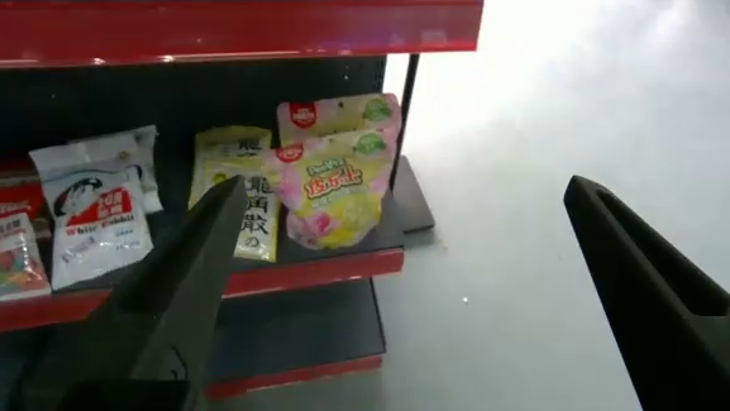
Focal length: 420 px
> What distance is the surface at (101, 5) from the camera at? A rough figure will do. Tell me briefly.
Looks like 0.28 metres.
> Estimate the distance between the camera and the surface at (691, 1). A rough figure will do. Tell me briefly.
Somewhere near 2.35 metres.
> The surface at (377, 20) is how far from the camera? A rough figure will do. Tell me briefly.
Roughly 0.32 metres from the viewpoint.
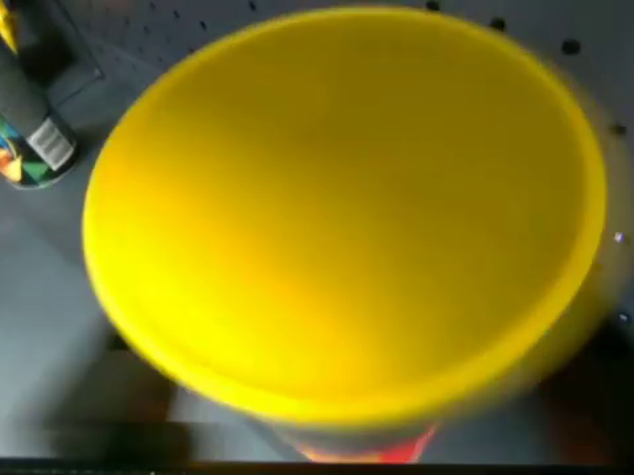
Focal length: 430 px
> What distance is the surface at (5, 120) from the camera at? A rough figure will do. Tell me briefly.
Looks like 0.31 metres.
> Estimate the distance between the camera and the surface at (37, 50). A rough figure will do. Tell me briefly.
Somewhere near 0.42 metres.
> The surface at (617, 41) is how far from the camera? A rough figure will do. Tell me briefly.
Roughly 0.15 metres from the viewpoint.
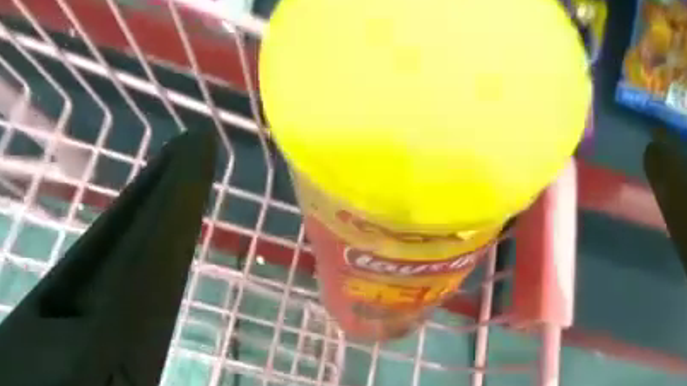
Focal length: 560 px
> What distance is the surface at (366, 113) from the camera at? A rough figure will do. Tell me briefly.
Looks like 0.12 metres.
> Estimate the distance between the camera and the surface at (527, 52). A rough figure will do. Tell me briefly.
Somewhere near 0.12 metres.
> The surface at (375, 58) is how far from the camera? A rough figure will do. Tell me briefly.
Roughly 0.12 metres from the viewpoint.
